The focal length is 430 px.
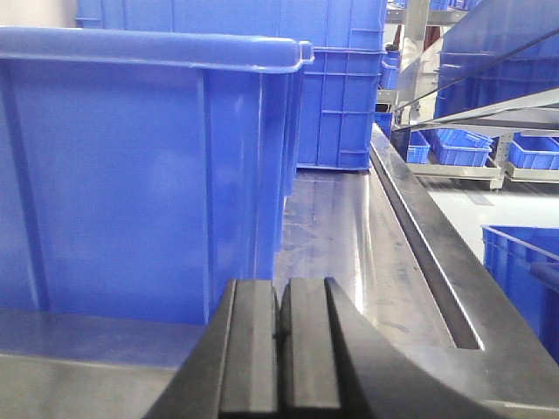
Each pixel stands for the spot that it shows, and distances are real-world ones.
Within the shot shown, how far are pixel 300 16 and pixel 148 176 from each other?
1.396 ft

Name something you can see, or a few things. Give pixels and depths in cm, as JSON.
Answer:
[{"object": "blue bin", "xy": [131, 175], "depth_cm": 22.9}, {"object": "metal rail", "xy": [420, 236], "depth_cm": 38.1}]

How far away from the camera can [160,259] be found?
241mm

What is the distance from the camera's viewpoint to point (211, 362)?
0.079 meters

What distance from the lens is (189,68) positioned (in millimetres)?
199

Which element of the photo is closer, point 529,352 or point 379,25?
point 529,352

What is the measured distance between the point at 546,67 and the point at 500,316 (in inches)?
6.86

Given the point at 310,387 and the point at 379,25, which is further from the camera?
the point at 379,25

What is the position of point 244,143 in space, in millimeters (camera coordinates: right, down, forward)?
(-19, -28, 220)

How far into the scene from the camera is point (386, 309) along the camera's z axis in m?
0.300

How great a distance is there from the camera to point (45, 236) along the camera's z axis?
24.0 cm

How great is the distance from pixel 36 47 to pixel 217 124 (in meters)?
0.086

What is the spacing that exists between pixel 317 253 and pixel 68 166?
217mm

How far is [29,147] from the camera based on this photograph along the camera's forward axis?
0.749ft

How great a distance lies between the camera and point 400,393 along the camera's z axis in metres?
0.066

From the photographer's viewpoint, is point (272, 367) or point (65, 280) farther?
point (65, 280)

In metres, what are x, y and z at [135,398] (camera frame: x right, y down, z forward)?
(-0.070, 0.097, 0.213)

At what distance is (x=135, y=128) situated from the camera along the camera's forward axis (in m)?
0.220
